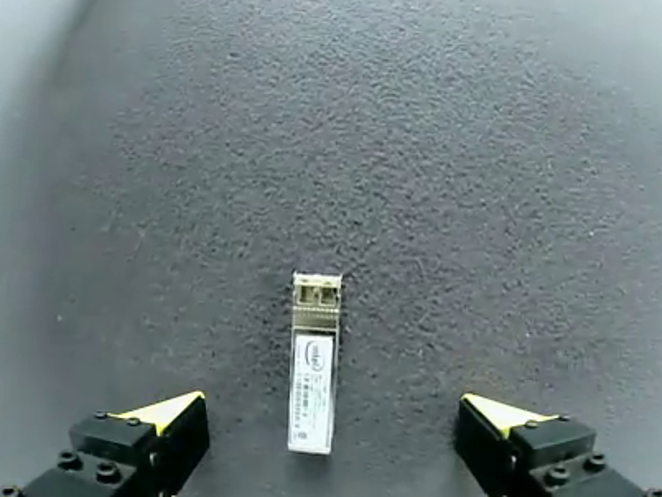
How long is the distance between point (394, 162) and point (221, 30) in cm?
9.4

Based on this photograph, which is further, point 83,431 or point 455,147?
point 455,147

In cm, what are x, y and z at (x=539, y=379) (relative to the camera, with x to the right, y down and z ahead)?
(7.2, 4.4, 9.8)

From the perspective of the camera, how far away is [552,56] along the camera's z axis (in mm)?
111

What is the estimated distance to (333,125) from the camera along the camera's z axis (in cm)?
11.2

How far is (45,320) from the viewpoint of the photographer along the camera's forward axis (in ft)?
0.362

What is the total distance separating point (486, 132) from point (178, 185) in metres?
0.110

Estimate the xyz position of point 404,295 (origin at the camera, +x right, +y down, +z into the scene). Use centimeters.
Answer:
(2.3, 1.4, 10.4)

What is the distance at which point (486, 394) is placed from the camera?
9.8cm

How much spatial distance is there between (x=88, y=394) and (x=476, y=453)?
0.466 ft

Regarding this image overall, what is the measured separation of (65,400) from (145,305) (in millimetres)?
66

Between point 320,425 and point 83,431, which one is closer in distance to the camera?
point 83,431

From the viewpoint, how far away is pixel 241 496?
0.098m

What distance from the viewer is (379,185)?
0.357 feet

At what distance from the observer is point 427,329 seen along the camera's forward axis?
103mm

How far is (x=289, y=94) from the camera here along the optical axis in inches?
4.52

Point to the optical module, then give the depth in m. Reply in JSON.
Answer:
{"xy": [312, 364], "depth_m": 0.095}
